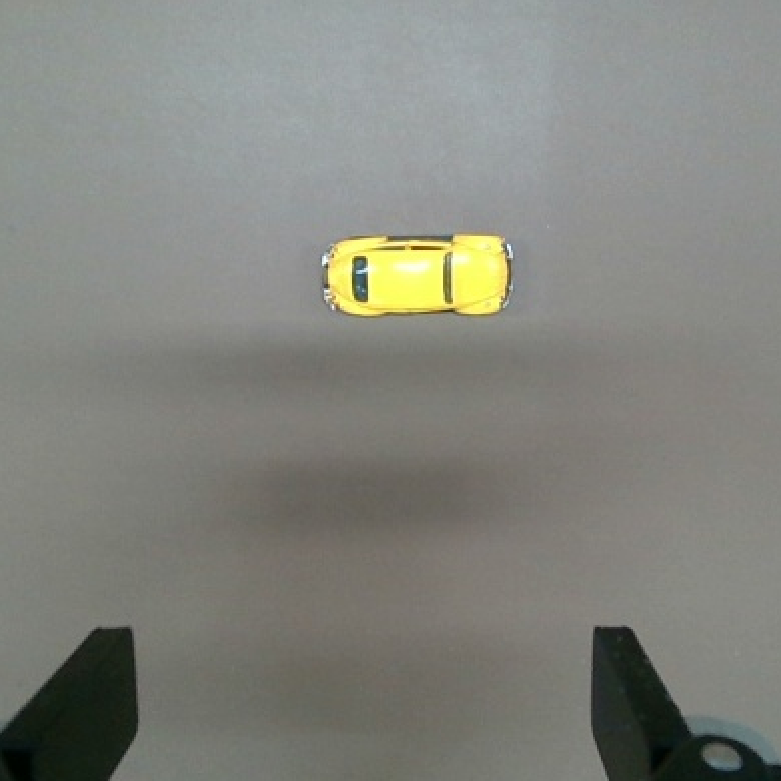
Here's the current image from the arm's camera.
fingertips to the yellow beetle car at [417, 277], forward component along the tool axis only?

approximately 278 millimetres

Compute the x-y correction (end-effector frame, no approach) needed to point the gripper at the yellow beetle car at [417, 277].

11 millimetres right, 78 millimetres up

